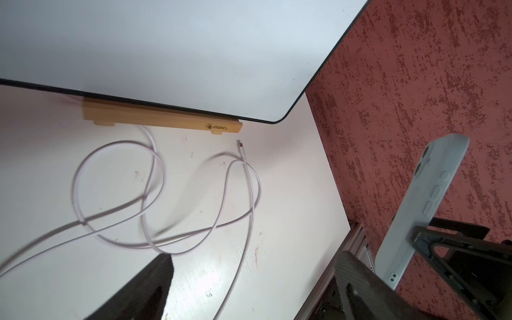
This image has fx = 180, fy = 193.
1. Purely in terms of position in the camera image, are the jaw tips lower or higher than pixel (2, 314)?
higher
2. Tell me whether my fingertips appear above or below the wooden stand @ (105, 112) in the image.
below
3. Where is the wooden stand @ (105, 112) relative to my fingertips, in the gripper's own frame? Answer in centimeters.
left by 15.5 cm, up by 4.4 cm, forward by 12.5 cm
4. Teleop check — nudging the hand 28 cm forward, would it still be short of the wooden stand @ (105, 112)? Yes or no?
no
